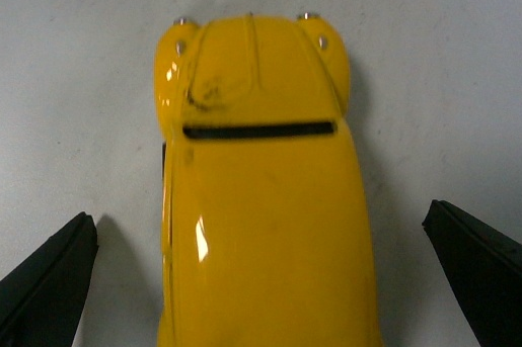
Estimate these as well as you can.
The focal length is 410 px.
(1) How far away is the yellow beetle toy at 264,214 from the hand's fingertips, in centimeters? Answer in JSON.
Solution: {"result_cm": 2.4}
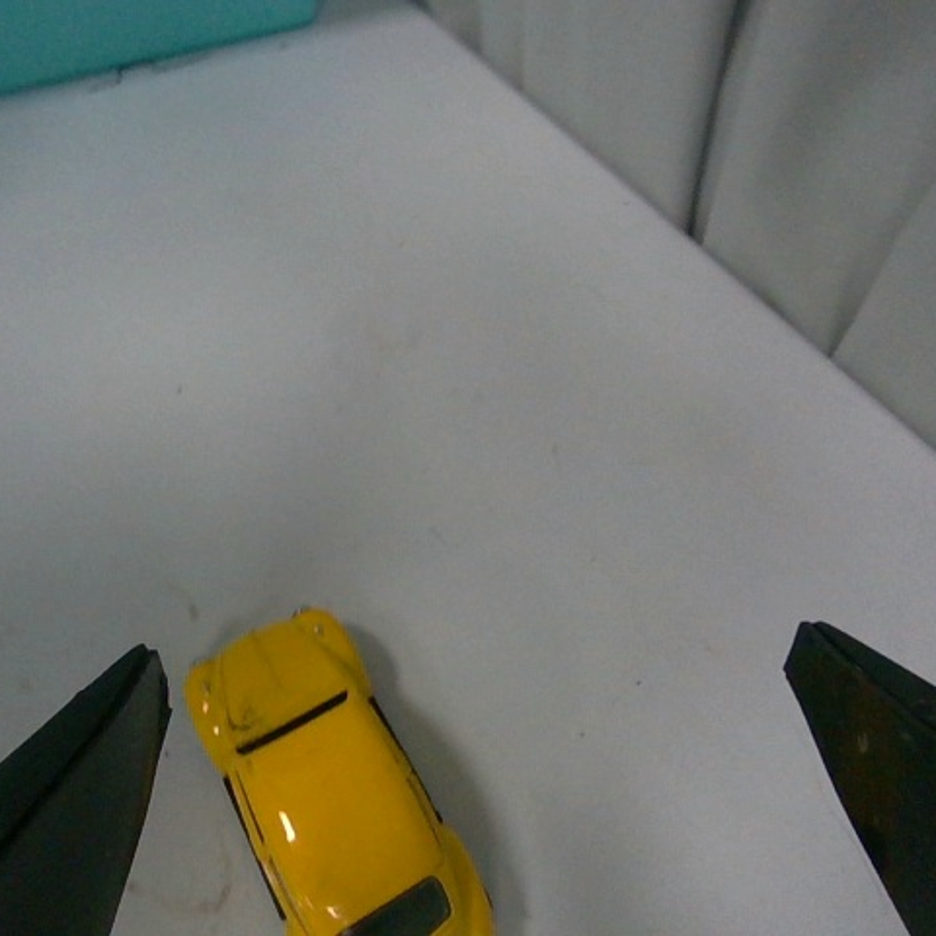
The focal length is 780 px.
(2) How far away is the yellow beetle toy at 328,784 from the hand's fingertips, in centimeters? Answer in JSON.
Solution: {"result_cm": 9.1}
